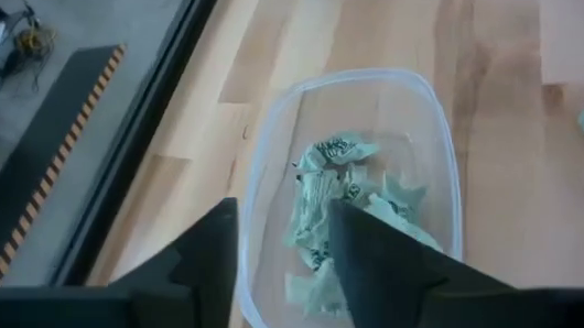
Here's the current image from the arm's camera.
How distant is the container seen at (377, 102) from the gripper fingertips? 0.157 m
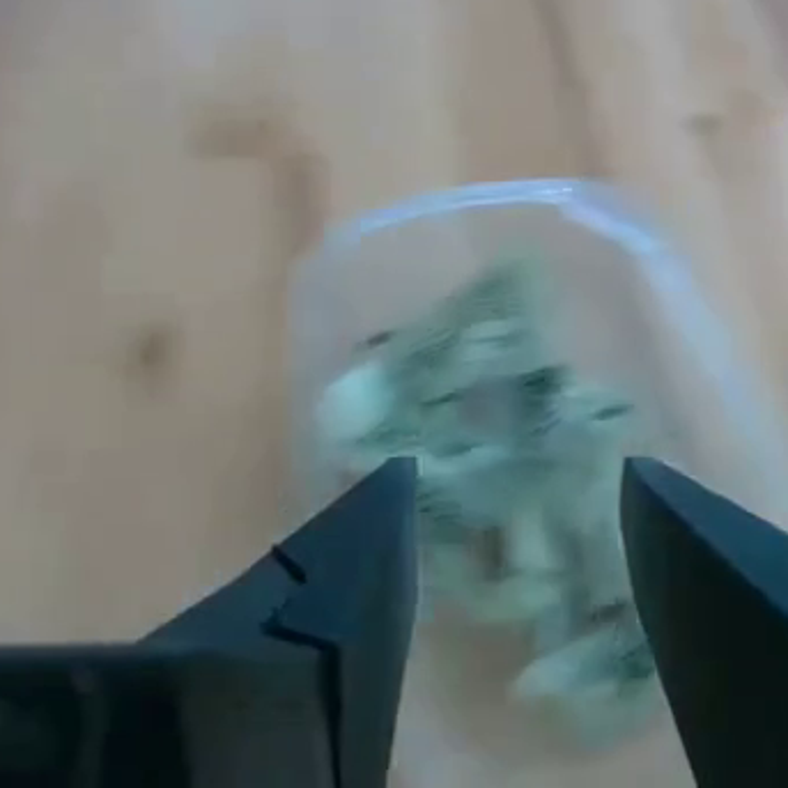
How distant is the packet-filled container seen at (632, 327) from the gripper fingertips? 0.130 m
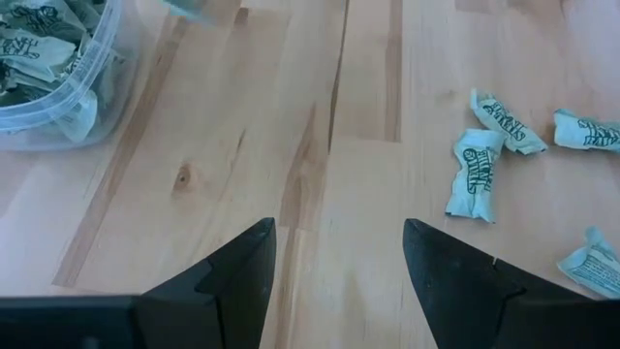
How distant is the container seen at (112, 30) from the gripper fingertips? 0.181 m
